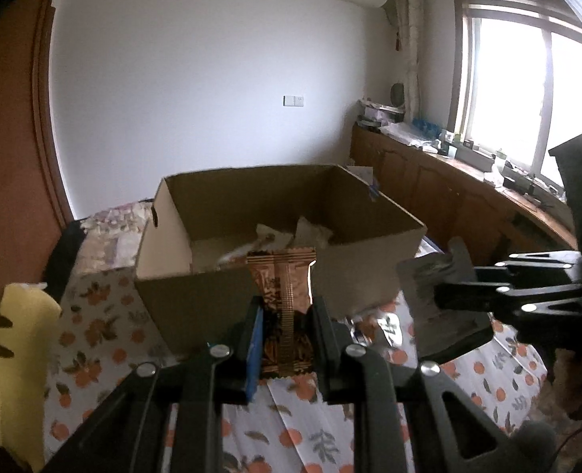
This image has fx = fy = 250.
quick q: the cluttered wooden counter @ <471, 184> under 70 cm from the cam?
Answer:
no
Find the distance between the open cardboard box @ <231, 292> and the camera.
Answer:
Close to 20.2 cm.
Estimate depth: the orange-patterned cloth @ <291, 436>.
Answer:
Close to 17.2 cm.
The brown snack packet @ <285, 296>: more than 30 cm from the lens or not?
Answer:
no
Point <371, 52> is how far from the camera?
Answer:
It's 167.9 cm away.
